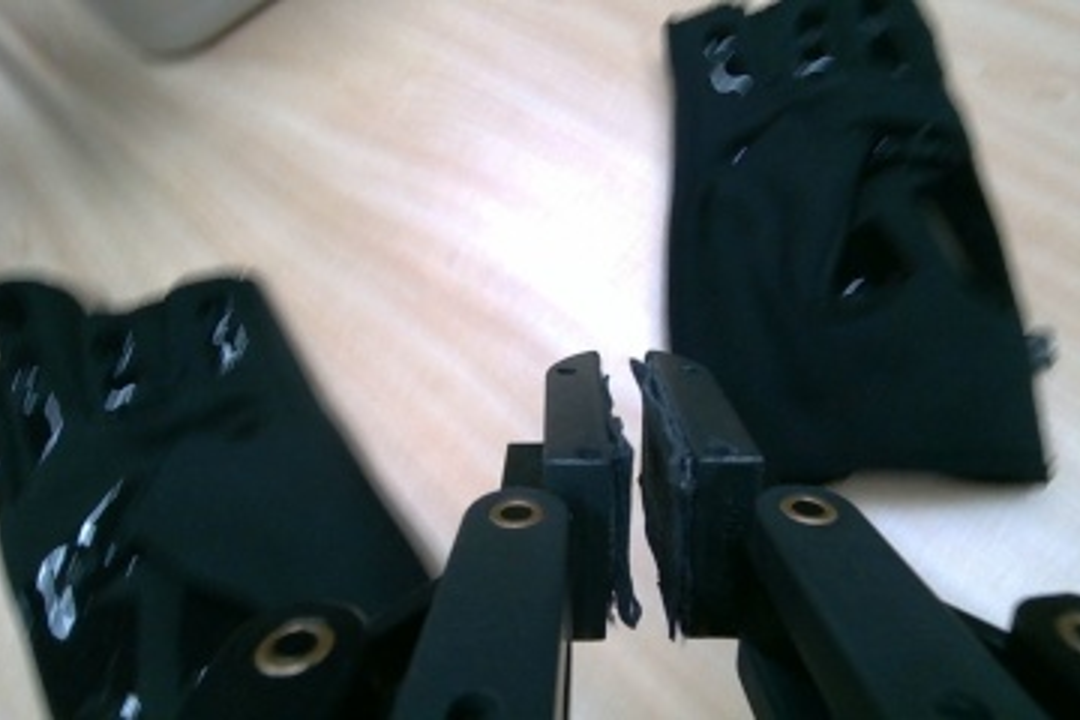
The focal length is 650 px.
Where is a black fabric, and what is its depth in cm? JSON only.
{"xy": [844, 307], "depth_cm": 18.3}
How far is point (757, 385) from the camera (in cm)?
17.8
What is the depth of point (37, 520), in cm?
18.2
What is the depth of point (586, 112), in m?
0.247
